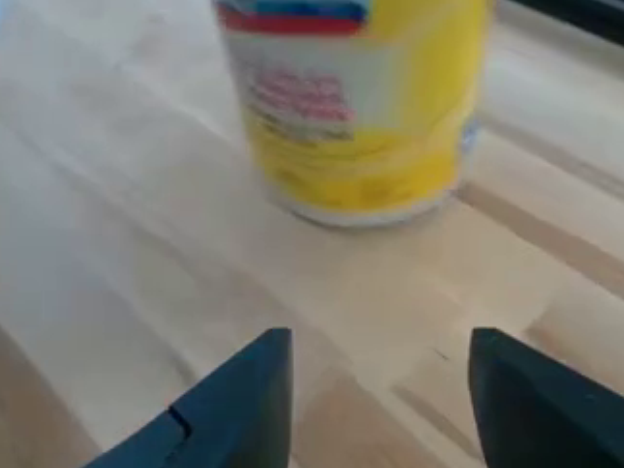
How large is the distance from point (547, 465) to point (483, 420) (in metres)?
0.02

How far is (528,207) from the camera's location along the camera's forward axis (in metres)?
0.28

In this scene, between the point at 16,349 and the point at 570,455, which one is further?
the point at 16,349

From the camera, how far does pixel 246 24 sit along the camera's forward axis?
0.675 feet

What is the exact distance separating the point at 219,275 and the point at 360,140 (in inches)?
3.50

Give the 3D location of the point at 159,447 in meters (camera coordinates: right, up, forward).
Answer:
(-0.016, -0.022, 0.065)

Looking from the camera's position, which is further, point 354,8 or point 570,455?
point 354,8

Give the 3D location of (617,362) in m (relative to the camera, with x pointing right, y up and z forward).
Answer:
(0.114, -0.048, 0.229)

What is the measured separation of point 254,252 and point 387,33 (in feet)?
0.39

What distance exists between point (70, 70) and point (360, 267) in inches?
8.82

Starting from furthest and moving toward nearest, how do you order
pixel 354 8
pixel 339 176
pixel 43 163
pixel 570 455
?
pixel 43 163, pixel 339 176, pixel 354 8, pixel 570 455

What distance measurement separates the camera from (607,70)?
12.68 inches

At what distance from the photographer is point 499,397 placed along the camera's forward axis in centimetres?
9.0

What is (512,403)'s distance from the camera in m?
0.08

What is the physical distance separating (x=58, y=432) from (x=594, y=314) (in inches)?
8.34

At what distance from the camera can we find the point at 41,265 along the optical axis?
11.35 inches

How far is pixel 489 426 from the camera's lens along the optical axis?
9.4 centimetres

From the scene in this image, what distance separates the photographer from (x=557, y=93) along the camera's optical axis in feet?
1.04

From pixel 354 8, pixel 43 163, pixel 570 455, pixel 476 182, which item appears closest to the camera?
pixel 570 455

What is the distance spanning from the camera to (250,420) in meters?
0.07

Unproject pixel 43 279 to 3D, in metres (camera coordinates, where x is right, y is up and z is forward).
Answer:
(-0.120, -0.020, 0.283)

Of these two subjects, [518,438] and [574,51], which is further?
[574,51]

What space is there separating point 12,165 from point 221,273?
14.0 centimetres
